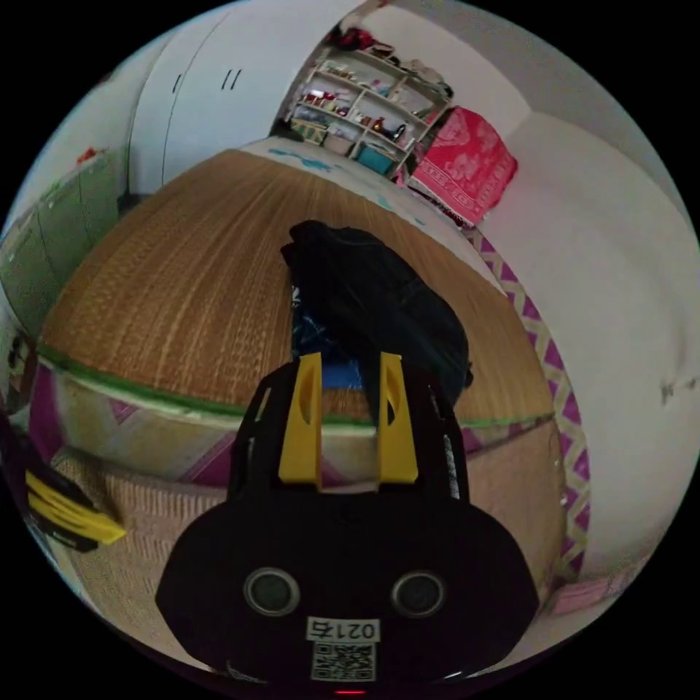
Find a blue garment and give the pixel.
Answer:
(332, 372)

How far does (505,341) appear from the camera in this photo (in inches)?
39.71

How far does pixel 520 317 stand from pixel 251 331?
2095 millimetres

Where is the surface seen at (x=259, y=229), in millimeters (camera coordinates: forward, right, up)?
(481, -262, 358)

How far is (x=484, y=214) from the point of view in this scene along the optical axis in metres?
1.749

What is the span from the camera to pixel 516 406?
764mm

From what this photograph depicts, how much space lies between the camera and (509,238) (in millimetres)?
1581

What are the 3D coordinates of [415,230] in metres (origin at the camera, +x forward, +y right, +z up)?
(1.085, 0.369, 0.765)

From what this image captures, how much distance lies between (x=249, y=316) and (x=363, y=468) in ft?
1.150

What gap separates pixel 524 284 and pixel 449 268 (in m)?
1.171

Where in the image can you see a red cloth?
(464, 165)

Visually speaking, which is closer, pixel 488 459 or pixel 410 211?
pixel 488 459

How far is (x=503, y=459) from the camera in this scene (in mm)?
569

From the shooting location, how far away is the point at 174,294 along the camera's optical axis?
299 mm

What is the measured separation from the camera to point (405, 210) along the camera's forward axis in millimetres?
1248

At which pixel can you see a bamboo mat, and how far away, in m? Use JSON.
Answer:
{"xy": [183, 292], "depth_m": 0.311}

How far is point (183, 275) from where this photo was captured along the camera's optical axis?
0.322 metres

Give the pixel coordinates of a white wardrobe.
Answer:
(197, 95)

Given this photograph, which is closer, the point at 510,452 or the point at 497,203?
the point at 510,452

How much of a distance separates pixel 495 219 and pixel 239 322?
8.784ft

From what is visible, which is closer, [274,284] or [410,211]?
[274,284]
